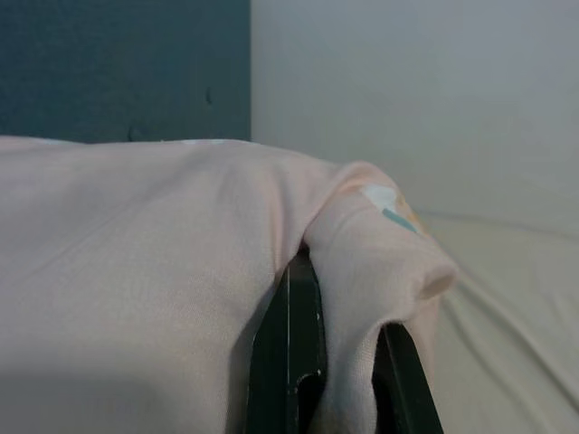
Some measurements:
1. Camera distance of point (553,304)? No need to be exact. Spell it out.
Sixty-three centimetres.
2. How far back from point (70,348) is point (452,316) along the optical axis? No need to be exact. Spell it out.
Fifty-three centimetres.
3. I'd like the distance from the camera to point (168,221). No need to be exact. Spell it out.
Ten centimetres.
4. Is point (273,191) set back farther from the camera than point (189,313)? (Y/N)
Y.
5. How far would I have to move to get from point (70,348) to point (273,191) in a straight line? No need to be exact. Spell it out.
Seven centimetres.
